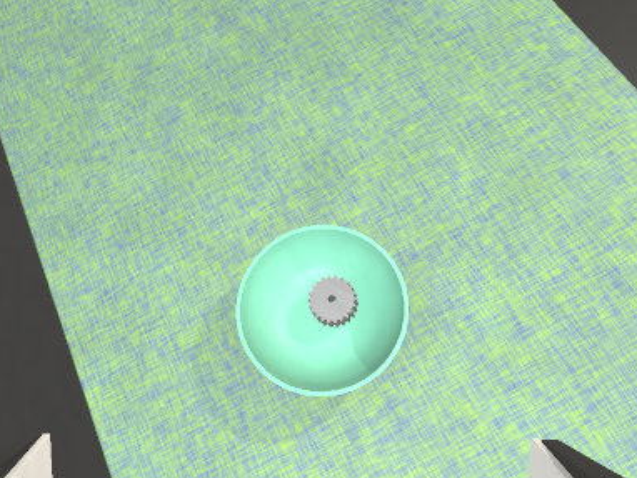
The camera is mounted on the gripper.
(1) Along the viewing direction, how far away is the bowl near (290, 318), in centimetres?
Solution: 44.8 centimeters
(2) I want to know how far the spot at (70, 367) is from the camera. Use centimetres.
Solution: 114.0 centimeters
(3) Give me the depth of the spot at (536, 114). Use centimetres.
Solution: 48.1 centimeters
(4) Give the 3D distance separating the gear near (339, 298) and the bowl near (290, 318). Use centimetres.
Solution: 4.5 centimeters
